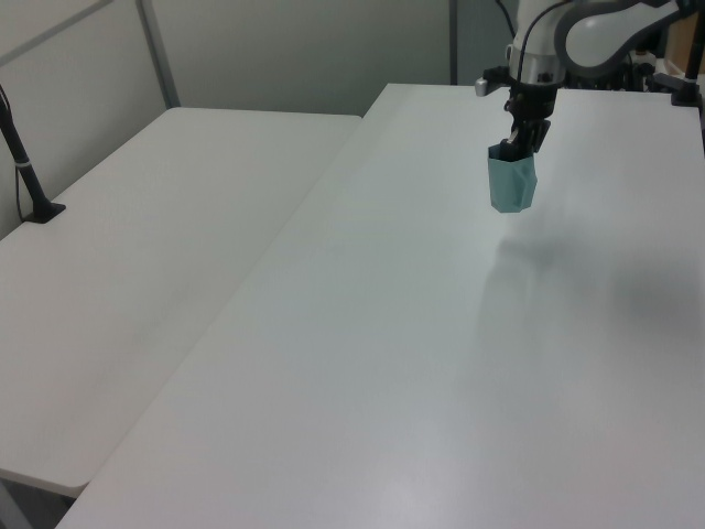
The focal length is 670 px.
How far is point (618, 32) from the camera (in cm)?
89.2
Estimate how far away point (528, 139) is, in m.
1.135
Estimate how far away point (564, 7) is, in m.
0.990
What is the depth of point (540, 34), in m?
1.017
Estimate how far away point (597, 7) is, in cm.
89.8
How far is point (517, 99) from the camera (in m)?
1.096
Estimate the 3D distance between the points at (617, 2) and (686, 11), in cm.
8.5
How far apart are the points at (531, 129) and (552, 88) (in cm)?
7.3
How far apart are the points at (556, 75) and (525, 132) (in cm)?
10.8
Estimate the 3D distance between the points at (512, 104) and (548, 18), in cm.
15.2
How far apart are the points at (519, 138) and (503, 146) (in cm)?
3.2
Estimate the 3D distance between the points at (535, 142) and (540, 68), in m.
0.150
